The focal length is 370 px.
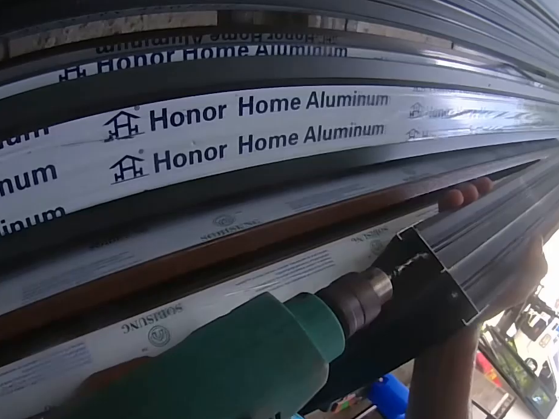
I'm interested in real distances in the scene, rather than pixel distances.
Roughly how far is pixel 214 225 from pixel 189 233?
0.063 ft

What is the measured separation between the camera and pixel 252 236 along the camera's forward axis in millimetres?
256

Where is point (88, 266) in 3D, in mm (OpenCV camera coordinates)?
(-121, 32, 211)

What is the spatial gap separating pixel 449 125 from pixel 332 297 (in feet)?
0.80

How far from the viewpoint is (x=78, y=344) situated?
0.21 m

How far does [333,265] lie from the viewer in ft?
0.97

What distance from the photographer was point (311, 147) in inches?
10.23

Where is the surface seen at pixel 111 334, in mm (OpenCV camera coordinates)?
(-112, 79, 219)

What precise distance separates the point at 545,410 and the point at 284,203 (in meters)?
5.68

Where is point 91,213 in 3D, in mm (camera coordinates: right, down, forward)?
(-108, -1, 196)

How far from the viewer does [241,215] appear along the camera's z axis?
27.0 centimetres

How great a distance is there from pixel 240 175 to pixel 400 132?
0.467 ft

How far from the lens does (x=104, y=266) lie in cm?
21.2

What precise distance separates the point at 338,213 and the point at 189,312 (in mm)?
141

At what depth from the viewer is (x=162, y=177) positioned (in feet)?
0.68

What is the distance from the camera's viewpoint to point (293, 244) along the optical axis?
0.28 m

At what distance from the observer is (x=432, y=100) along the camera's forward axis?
1.020 feet

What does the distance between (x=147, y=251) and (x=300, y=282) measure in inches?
4.67
